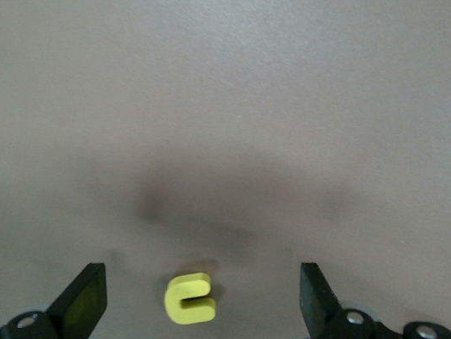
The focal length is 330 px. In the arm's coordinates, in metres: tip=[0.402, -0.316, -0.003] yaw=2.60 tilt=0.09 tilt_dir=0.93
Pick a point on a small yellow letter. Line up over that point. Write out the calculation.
Small yellow letter: pixel (185, 309)
Going straight down, the gripper lands at: (204, 263)
Error right in the picture: about -0.010 m
Error up in the picture: about -0.021 m
Picture right, in the arm's axes = (cos(yaw), sin(yaw)) = (cos(2.60), sin(2.60)) = (-0.857, 0.516)
Picture up, in the arm's axes = (-sin(yaw), cos(yaw)) = (-0.516, -0.857)
Move = error right * picture right + error up * picture up = -0.010 * (-0.857, 0.516) + (-0.021) * (-0.516, -0.857) = (0.019, 0.013) m
Target = tip + move = (0.402, -0.316) + (0.019, 0.013) = (0.421, -0.303) m
Distance to move = sqrt(0.019^2 + 0.013^2) = 0.023 m
Lined up before the move (within 0.02 m)? 0.023 >= 0.02, so no
